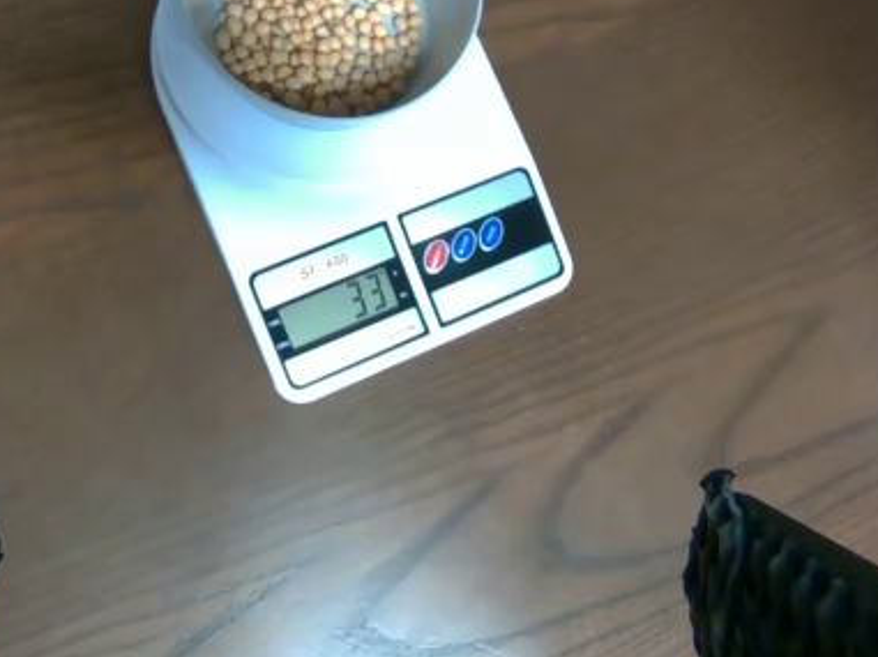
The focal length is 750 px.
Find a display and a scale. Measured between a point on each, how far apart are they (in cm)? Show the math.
Display: pixel (358, 298), depth ~ 33.9 cm
Scale: pixel (383, 224), depth ~ 34.2 cm
Difference across the image ~ 3.5 cm
Depth difference = 34.2 - 33.9 = 0.3 cm
Straight-line distance = sqrt(difference across the image**2 + depth difference**2) = sqrt(3.5**2 + 0.3**2) = 3.5 cm
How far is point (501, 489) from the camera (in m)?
0.353
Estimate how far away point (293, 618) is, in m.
0.330
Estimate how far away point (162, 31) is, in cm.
31.3
